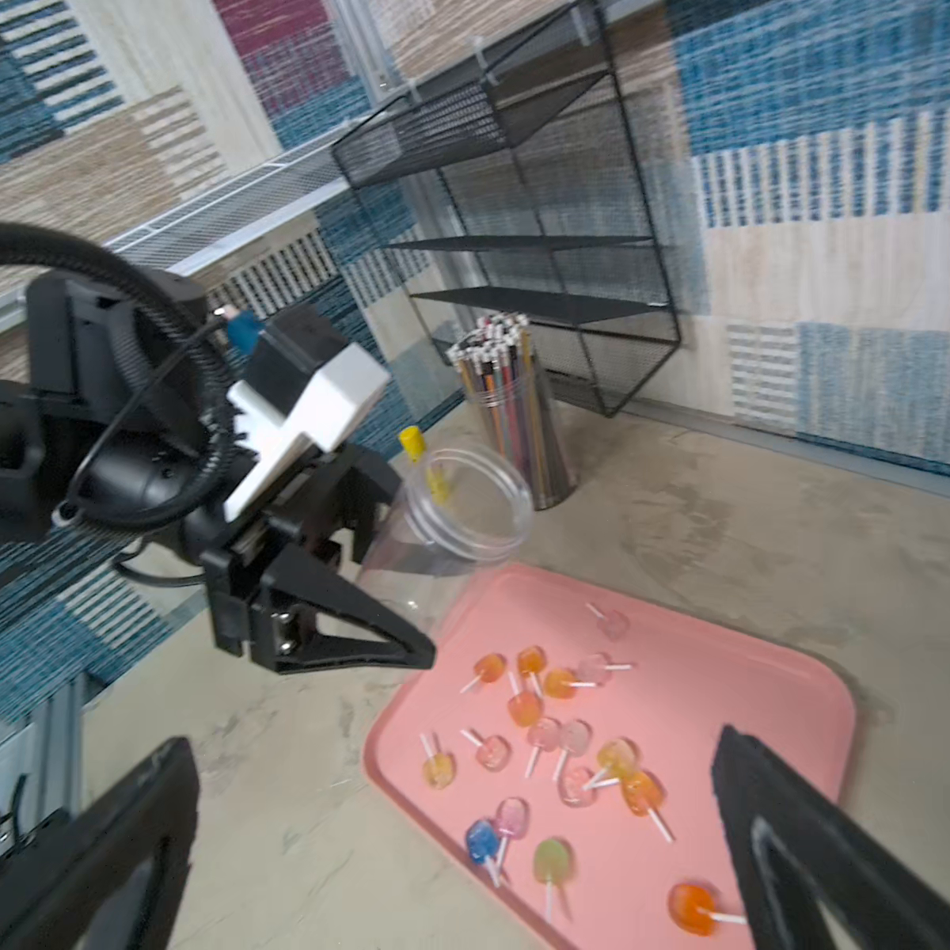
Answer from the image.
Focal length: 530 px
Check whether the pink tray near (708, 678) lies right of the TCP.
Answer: yes
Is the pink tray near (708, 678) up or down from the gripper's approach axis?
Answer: Down.
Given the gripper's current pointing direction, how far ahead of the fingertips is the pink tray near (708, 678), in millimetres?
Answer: Approximately 218 millimetres.
